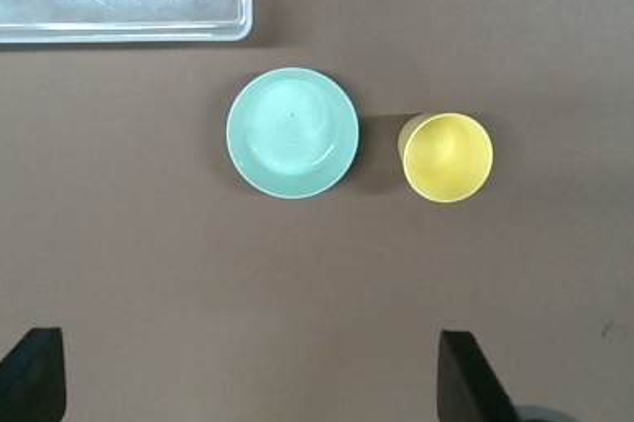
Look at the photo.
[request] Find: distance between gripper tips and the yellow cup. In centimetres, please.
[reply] 44.7 cm
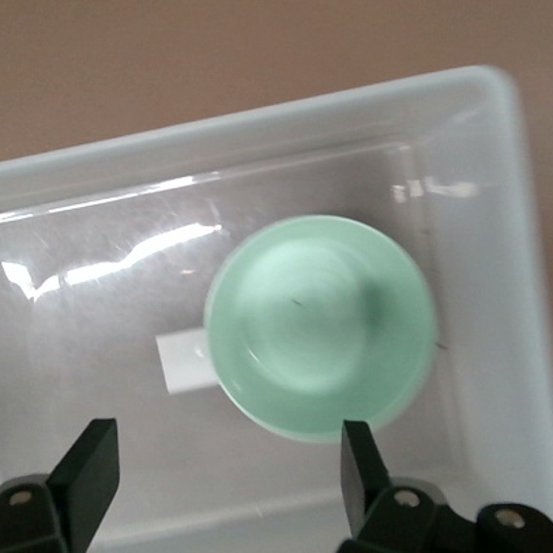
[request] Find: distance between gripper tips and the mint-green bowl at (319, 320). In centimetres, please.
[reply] 17.2 cm
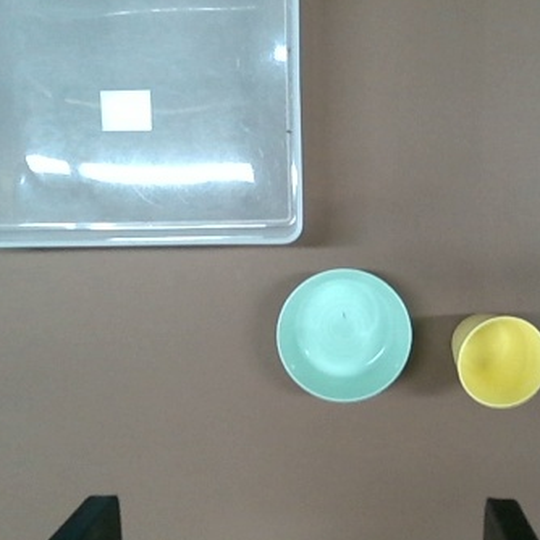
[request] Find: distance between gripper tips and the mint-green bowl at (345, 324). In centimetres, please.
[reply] 43.7 cm
